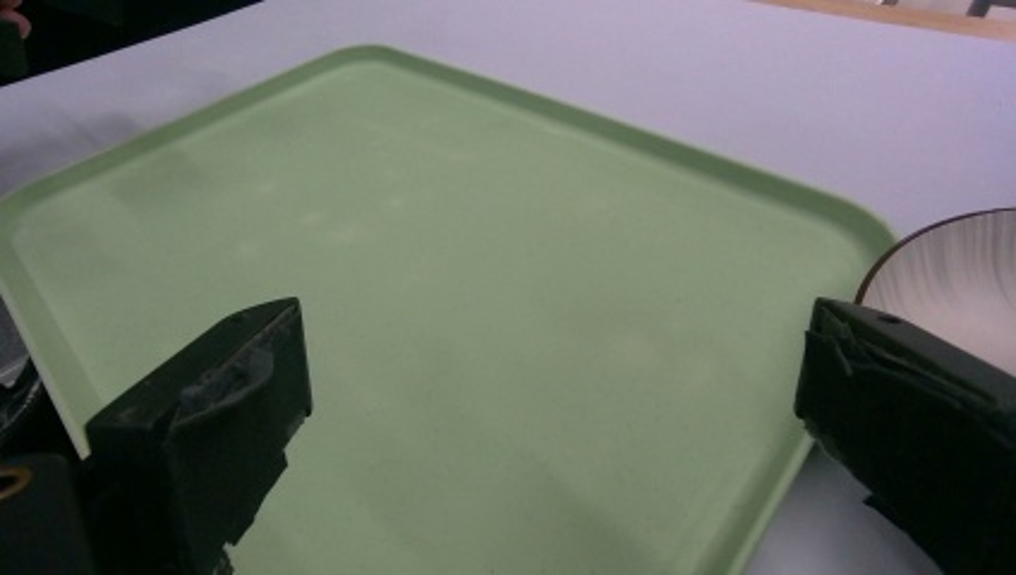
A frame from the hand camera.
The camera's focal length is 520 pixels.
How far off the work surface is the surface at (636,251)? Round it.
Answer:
It's 0.00 metres up.
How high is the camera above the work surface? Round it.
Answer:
It's 0.16 metres up.
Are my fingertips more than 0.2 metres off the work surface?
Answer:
no
